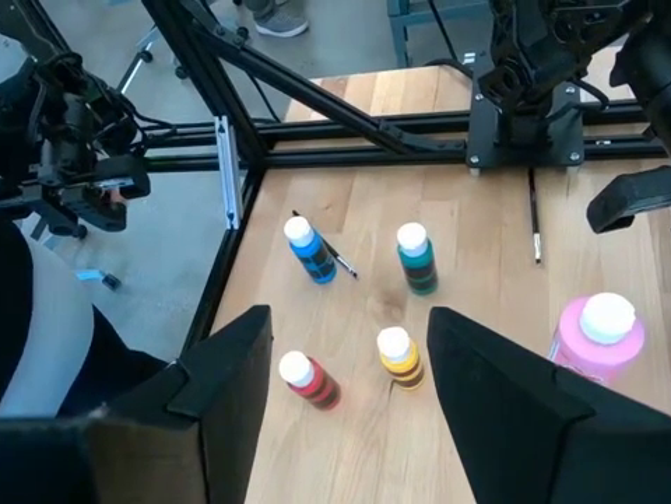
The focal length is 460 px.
the pink squeeze bottle separation from fingertips	252 mm
